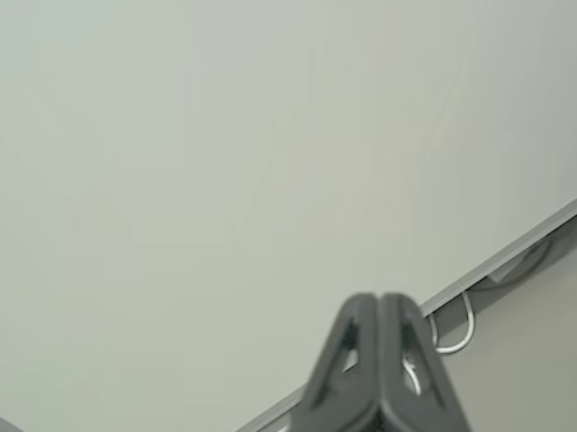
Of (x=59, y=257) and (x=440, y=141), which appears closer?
(x=440, y=141)

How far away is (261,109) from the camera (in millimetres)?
723

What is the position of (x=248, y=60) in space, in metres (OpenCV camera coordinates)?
(-0.040, -0.164, 0.699)

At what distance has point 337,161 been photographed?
2.448 feet

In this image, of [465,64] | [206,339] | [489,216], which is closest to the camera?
[465,64]

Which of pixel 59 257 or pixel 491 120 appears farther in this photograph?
pixel 59 257

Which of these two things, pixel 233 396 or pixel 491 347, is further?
pixel 233 396

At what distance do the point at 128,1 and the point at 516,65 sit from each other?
0.412m

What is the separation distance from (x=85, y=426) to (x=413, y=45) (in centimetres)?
71.1

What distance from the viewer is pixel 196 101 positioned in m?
0.723

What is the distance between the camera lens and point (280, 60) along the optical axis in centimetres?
69.7

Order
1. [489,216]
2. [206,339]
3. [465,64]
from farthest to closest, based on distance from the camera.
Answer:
1. [206,339]
2. [489,216]
3. [465,64]

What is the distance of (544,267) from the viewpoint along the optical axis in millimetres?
827

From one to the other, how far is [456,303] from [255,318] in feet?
0.988

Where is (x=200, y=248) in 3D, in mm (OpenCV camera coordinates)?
(-108, 42, 805)

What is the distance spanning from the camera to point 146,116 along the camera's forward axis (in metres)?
0.735

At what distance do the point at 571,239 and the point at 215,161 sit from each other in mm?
485

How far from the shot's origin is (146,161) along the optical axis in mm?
757

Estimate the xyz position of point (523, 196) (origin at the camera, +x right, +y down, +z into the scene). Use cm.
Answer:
(29.2, -2.6, 75.4)

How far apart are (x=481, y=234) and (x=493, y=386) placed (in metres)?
0.194

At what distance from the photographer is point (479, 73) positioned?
2.266 feet

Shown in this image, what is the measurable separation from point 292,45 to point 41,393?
0.605m

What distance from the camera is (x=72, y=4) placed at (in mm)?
685
